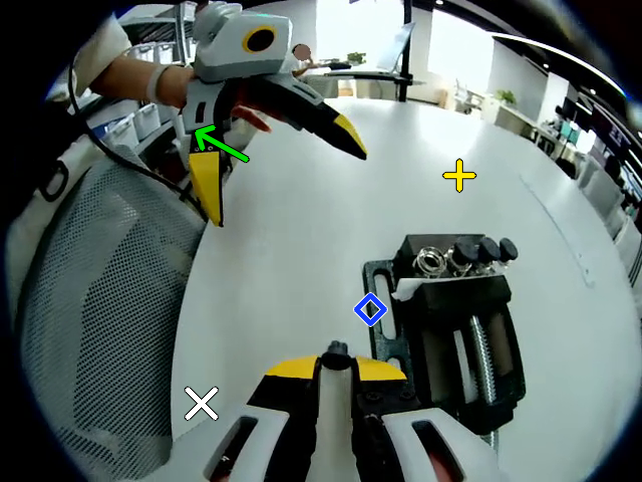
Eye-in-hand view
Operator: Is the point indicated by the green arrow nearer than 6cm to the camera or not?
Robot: no
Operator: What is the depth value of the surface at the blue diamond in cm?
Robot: Roughly 15.9cm from the viewpoint.
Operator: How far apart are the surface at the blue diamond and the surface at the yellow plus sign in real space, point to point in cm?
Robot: Roughly 27.3cm.
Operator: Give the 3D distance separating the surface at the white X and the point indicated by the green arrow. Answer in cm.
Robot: roughly 20.3cm
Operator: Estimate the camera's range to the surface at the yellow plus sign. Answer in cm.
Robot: It's 27.9cm away.
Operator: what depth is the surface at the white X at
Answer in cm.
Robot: Around 11.7cm.
